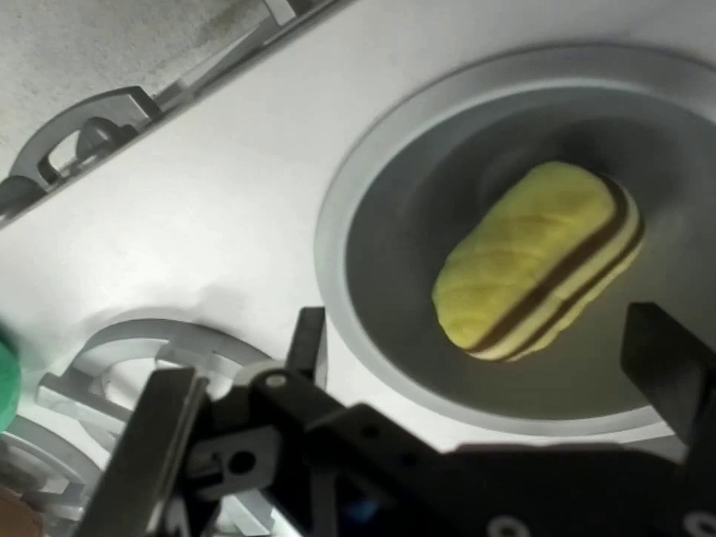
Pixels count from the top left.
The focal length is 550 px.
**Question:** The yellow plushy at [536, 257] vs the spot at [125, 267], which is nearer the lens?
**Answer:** The yellow plushy at [536, 257]

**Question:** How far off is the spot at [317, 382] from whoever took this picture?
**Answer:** 12.9 centimetres

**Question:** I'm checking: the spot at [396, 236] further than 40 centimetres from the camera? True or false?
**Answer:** False

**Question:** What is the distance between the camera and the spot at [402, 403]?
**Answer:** 25.6 centimetres

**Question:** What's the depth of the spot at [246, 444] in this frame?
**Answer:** 11.4 centimetres

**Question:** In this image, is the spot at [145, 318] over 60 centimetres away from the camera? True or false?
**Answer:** False

